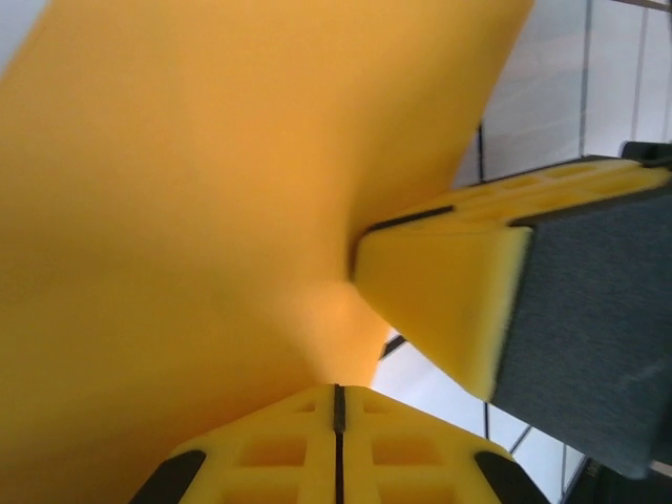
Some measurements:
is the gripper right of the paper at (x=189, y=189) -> yes
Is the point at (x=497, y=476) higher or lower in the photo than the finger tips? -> lower
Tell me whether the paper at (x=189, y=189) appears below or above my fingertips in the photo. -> above
